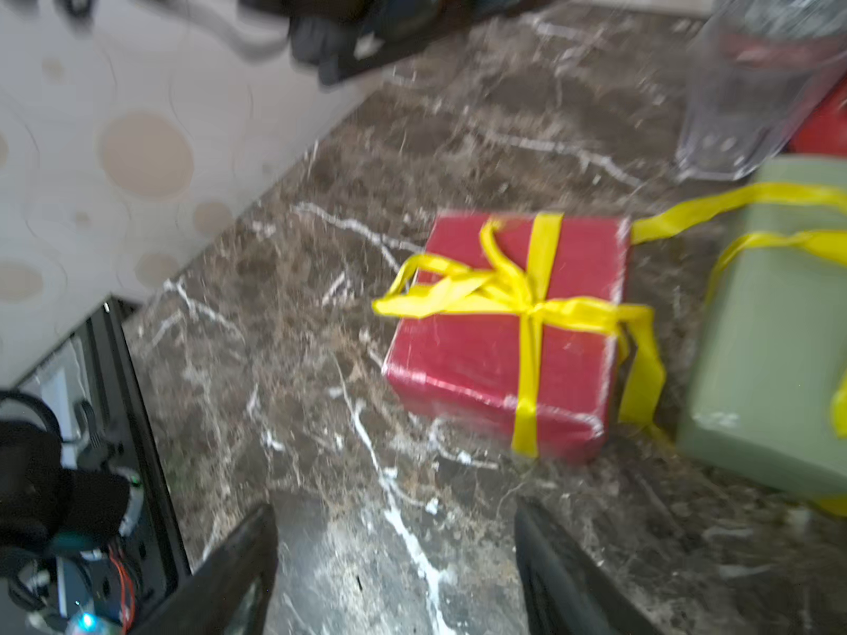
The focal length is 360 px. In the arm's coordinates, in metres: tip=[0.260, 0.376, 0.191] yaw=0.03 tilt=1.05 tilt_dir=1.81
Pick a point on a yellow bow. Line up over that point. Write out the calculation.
Yellow bow: at (522, 297)
Going straight down, the gripper lands at: (484, 537)
Gap right in the image ≈ 0.048 m
Gap up in the image ≈ 0.117 m
Image right, in the arm's axes = (cos(yaw), sin(yaw)) = (cos(0.03), sin(0.03)) = (1.000, 0.030)
Image up, in the arm's axes = (-sin(yaw), cos(yaw)) = (-0.030, 1.000)
Move = gap right · image right + gap up · image up = 0.048 · (1.000, 0.030) + 0.117 · (-0.030, 1.000) = (0.044, 0.118) m
Target = tip + move = (0.260, 0.376) + (0.044, 0.118) = (0.304, 0.494) m
Distance to move = √(0.044² + 0.118²) = 0.126 m
Lined up before the move (within 0.02 m)? 0.126 ≥ 0.02, so no
